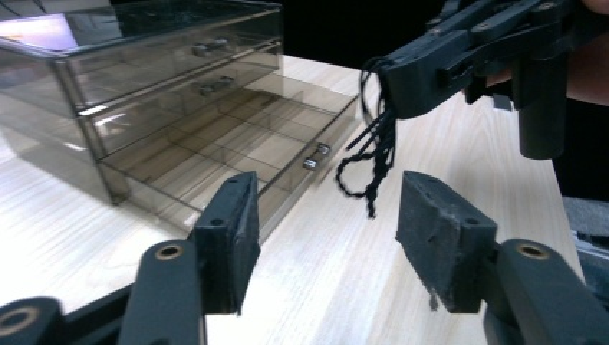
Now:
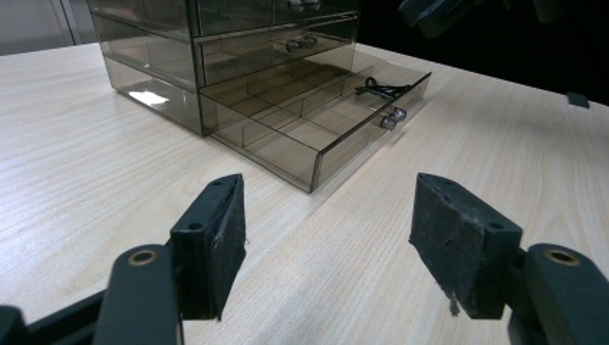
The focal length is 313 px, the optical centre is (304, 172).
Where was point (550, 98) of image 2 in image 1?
[477, 103]
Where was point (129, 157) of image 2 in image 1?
[26, 245]
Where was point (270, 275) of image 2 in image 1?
out of view
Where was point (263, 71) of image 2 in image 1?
[176, 122]
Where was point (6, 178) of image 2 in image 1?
out of view
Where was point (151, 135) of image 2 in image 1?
[55, 211]
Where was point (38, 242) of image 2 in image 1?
out of view
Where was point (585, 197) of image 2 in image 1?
[501, 219]
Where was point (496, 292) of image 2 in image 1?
on the gripper
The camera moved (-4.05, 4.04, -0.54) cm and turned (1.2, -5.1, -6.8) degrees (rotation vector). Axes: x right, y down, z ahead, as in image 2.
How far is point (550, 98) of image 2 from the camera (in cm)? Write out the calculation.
In image 1: (477, 103)
Lens distortion: small
Without the rotation = (477, 103) rotated by (-1.2, 5.1, 6.8) degrees = (522, 130)
Shift in y = 130 − 98 = 32 px
Pixels from centre = 130 − 172 = -42 px
Depth = (focal length × move down − pixels from centre × move ahead) ÷ shift = (313 × 4.04 − (-42) × (-0.54)) ÷ 32 = (1264.52 − 22.68) ÷ 32 = 1241.84 ÷ 32 = 38.8 cm
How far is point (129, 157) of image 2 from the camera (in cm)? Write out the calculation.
In image 1: (26, 245)
Lens distortion: small
Without the rotation = (26, 245) rotated by (-1.2, 5.1, 6.8) degrees = (65, 217)
Shift in x = 65 − 129 = -64 px
Pixels from centre = 65 − 304 = -239 px
Depth = (focal length × move right − pixels from centre × move ahead) ÷ shift = (313 × (-4.05) − (-239) × (-0.54)) ÷ (-64) = (-1267.65 − 129.06) ÷ (-64) = -1396.71 ÷ (-64) = 21.8 cm
